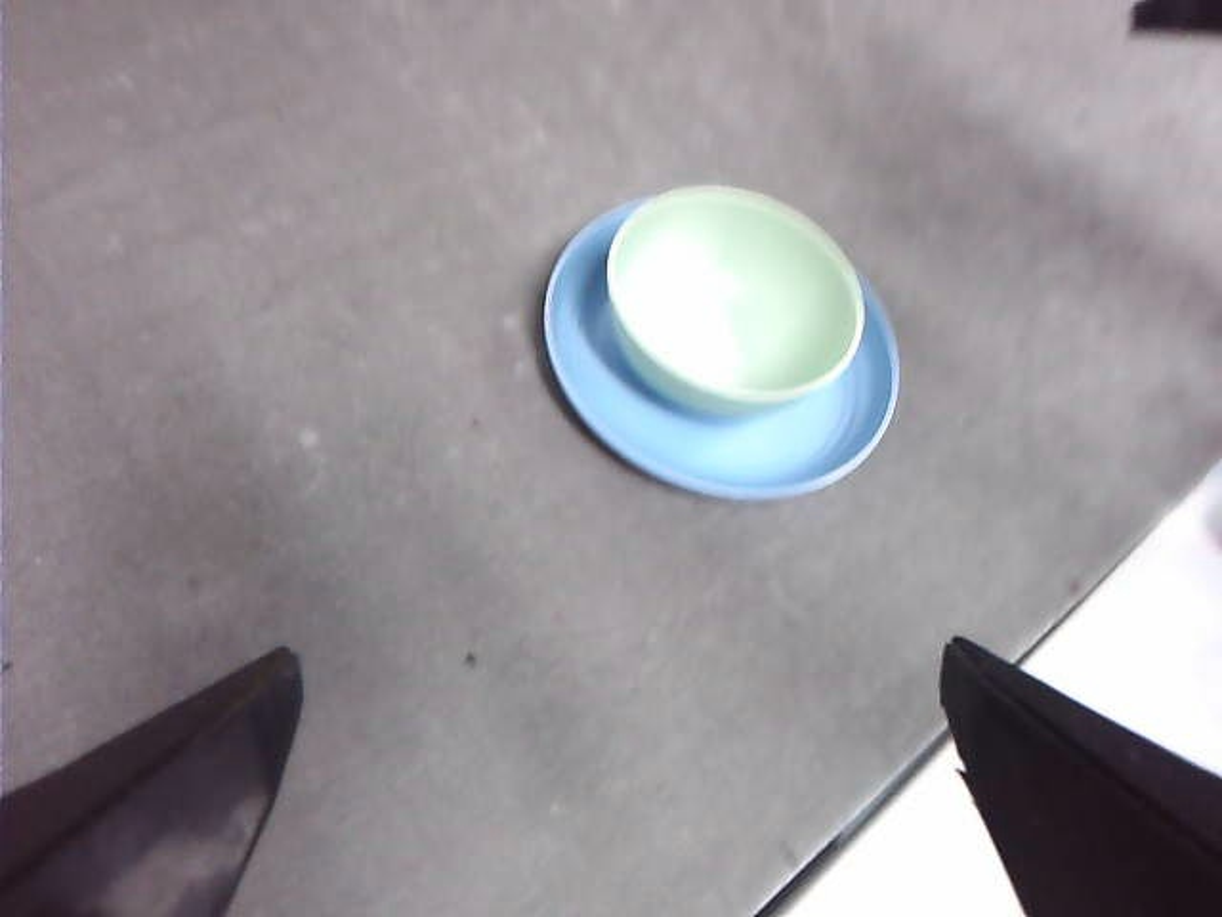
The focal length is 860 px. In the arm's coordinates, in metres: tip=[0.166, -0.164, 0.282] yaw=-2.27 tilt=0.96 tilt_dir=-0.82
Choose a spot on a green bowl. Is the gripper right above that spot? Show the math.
Green bowl: pixel (736, 297)
Where the gripper would land: (515, 910)
Gap right in the image ≈ 0.107 m
Gap up in the image ≈ 0.321 m
Image right, in the arm's axes = (cos(yaw), sin(yaw)) = (cos(-2.27), sin(-2.27)) = (-0.644, -0.765)
Image up, in the arm's axes = (-sin(yaw), cos(yaw)) = (0.765, -0.644)
Move = gap right · image right + gap up · image up = 0.107 · (-0.644, -0.765) + 0.321 · (0.765, -0.644) = (0.177, -0.289) m
Target = tip + move = (0.166, -0.164) + (0.177, -0.289) = (0.343, -0.453) m
Distance to move = √(0.177² + (-0.289)²) = 0.339 m
Lined up (within 0.02 m)? 0.339 ≥ 0.02, so no
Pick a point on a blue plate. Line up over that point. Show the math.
Blue plate: pixel (787, 449)
Where the gripper would land: (515, 910)
Gap right in the image ≈ 0.131 m
Gap up in the image ≈ 0.221 m
Image right, in the arm's axes = (cos(yaw), sin(yaw)) = (cos(-2.27), sin(-2.27)) = (-0.644, -0.765)
Image up, in the arm's axes = (-sin(yaw), cos(yaw)) = (0.765, -0.644)
Move = gap right · image right + gap up · image up = 0.131 · (-0.644, -0.765) + 0.221 · (0.765, -0.644) = (0.085, -0.243) m
Target = tip + move = (0.166, -0.164) + (0.085, -0.243) = (0.251, -0.407) m
Distance to move = √(0.085² + (-0.243)²) = 0.257 m
Lined up before the move (within 0.02 m)? 0.257 ≥ 0.02, so no
